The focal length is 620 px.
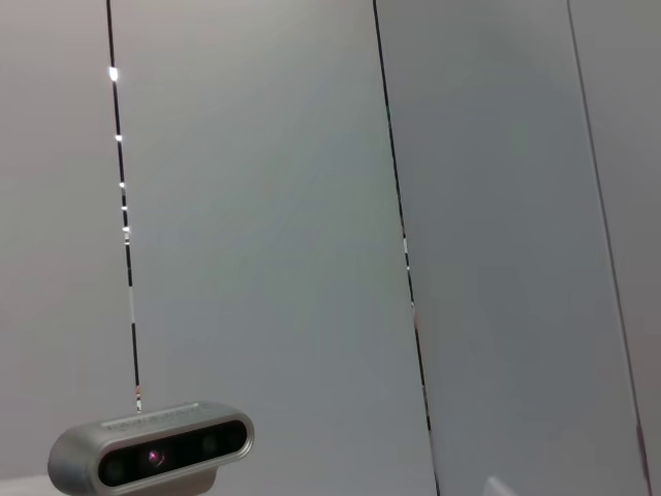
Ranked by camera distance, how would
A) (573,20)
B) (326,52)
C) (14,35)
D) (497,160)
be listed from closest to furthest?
(573,20) < (497,160) < (14,35) < (326,52)

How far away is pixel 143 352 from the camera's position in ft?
2.726

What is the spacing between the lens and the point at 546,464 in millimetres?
694

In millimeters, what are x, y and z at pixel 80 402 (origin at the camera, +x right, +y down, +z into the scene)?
(-324, 192, 794)

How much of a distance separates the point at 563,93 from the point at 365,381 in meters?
0.492

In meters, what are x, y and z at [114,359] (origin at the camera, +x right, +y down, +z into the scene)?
(-0.288, 0.141, 0.813)

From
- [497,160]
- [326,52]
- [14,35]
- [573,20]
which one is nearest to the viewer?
[573,20]

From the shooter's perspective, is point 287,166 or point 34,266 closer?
point 34,266

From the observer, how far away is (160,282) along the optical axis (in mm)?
851

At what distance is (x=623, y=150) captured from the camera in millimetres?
563

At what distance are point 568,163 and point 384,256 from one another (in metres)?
0.377

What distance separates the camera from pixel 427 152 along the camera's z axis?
884 mm

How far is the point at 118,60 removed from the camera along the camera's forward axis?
86.9cm

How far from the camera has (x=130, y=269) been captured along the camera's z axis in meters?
0.839

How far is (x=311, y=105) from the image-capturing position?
3.122ft

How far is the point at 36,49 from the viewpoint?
83.3 cm

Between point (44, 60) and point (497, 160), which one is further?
point (44, 60)

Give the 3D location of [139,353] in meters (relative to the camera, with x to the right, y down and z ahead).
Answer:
(-0.260, 0.138, 0.830)

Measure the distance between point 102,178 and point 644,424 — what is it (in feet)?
2.278

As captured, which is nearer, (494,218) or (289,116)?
(494,218)

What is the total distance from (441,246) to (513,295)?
0.164 metres

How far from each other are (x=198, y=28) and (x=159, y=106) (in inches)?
5.29

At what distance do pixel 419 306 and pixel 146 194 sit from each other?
1.394ft
